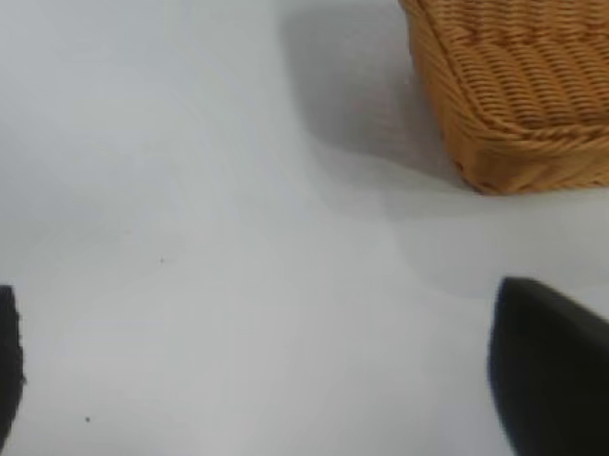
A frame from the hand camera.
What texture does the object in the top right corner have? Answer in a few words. A woven, wicker-like texture
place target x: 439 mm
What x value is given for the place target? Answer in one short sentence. The place target's x value is 439 mm.
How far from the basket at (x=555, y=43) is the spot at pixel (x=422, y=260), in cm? 22 centimetres
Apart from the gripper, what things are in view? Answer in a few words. A basket and a white surface
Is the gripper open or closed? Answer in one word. Open
